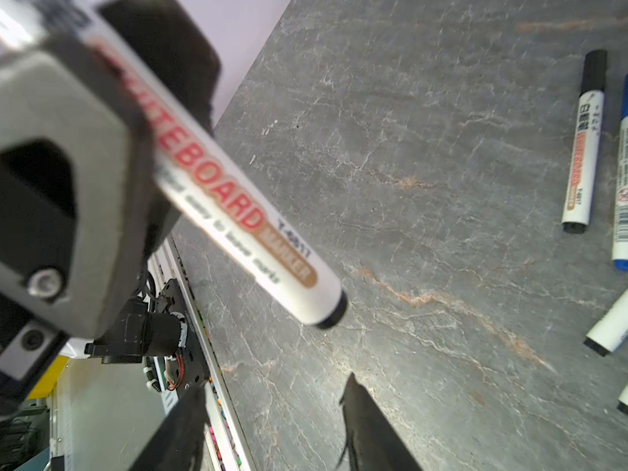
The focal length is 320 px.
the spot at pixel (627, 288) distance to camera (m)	0.246
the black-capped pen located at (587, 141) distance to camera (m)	0.265
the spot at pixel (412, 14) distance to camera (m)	0.402
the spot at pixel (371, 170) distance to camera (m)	0.385
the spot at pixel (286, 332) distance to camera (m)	0.402
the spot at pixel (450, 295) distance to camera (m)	0.306
